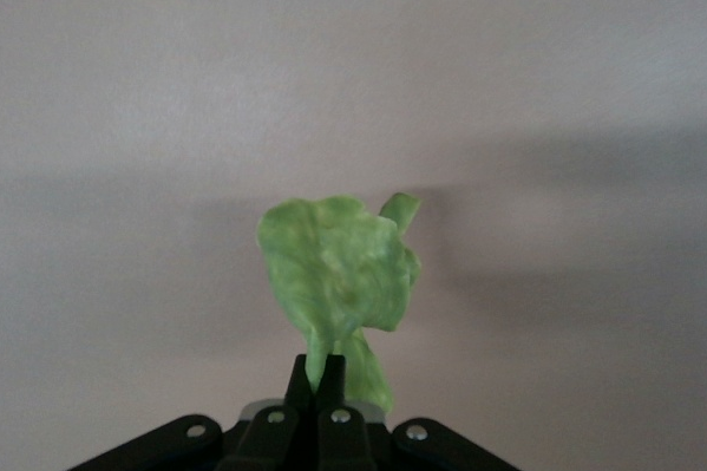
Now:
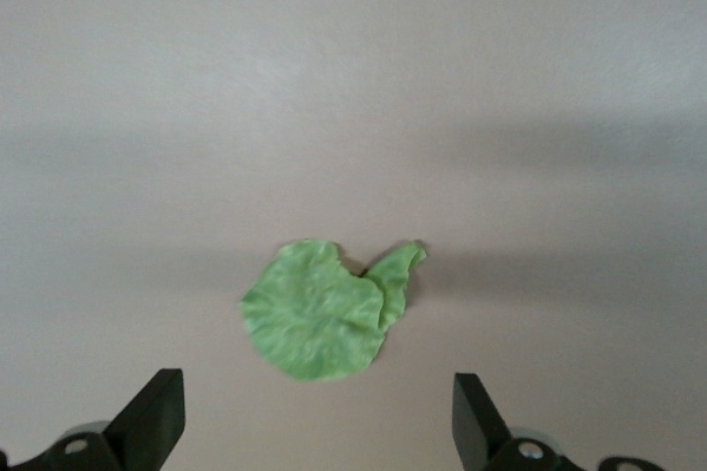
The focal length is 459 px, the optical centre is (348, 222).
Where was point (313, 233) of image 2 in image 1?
[223, 206]
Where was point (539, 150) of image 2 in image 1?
[457, 96]
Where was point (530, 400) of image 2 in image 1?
[476, 381]
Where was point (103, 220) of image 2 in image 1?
[1, 208]
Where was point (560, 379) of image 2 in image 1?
[506, 355]
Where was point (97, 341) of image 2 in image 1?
[5, 345]
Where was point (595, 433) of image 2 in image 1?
[551, 415]
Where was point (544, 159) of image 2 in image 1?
[463, 106]
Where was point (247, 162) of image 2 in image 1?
[147, 133]
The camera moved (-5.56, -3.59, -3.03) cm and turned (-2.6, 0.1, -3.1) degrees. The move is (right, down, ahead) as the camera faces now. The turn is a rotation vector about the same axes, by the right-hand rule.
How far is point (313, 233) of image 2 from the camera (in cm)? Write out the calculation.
Same point in image 1: (223, 206)
Lens distortion: small
Without the rotation = (223, 206) rotated by (2.6, -0.1, 3.1) degrees = (223, 178)
Disparity in x = 223 - 313 = -90 px
Pixels from centre = 223 - 348 = -125 px
Depth = (focal length · move right - pixels from centre · move ahead) / disparity = (459 · (-5.56) - (-125) · (-3.03)) / (-90) = (-2552.04 - 378.75) / (-90) = -2930.79 / (-90) = 32.6 cm
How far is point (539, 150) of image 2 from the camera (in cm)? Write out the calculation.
Same point in image 1: (457, 96)
Lens distortion: small
Without the rotation = (457, 96) rotated by (2.6, -0.1, 3.1) degrees = (465, 80)
Disparity in x = 465 - 539 = -74 px
Pixels from centre = 465 - 348 = 117 px
Depth = (focal length · move right - pixels from centre · move ahead) / disparity = (459 · (-5.56) - 117 · (-3.03)) / (-74) = (-2552.04 - (-354.51)) / (-74) = -2197.53 / (-74) = 29.7 cm
